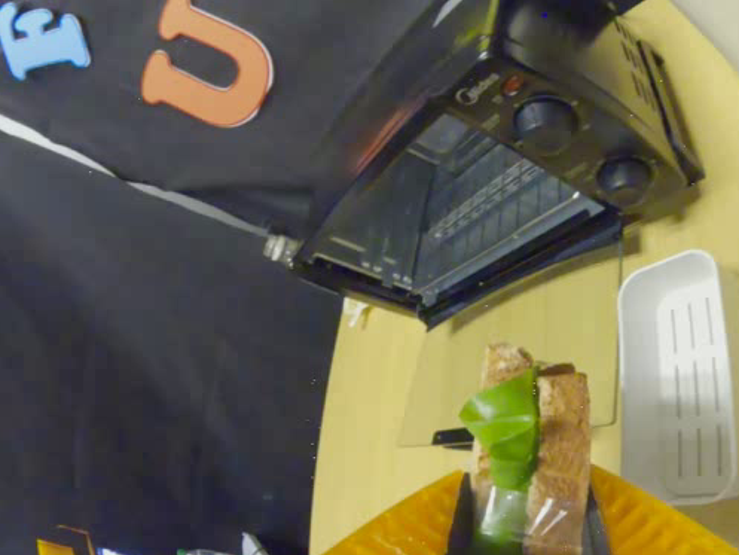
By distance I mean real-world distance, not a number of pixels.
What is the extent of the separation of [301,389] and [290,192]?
61.1 cm

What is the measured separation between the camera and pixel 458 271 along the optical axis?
47.3cm

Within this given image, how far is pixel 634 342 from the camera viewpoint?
0.26 metres

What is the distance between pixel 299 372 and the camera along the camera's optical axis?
1.35 meters

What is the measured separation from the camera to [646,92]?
281mm

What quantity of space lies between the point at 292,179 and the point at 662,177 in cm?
92.5

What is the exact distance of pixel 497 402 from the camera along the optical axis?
4.71 inches

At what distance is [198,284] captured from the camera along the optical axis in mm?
1227

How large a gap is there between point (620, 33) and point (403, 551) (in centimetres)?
42.9

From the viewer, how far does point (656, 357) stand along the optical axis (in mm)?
258

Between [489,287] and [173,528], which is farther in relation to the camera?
[173,528]

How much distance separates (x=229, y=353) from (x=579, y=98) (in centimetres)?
121.7

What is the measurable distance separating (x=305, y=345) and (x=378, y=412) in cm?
70.4

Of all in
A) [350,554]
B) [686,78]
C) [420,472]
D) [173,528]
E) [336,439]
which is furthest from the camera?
[173,528]

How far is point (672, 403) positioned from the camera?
23.7 cm

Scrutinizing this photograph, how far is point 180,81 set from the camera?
0.86 meters

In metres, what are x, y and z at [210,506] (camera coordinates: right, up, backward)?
(-0.471, -0.668, -1.108)

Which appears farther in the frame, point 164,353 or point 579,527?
point 164,353

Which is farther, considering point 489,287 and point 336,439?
point 336,439

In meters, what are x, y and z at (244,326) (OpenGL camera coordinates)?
(-0.348, -0.147, -1.284)

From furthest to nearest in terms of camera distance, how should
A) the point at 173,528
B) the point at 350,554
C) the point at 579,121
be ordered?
the point at 173,528 → the point at 579,121 → the point at 350,554

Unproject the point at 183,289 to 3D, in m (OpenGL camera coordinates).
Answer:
(-0.496, -0.033, -1.203)

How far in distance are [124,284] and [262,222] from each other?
42.3cm
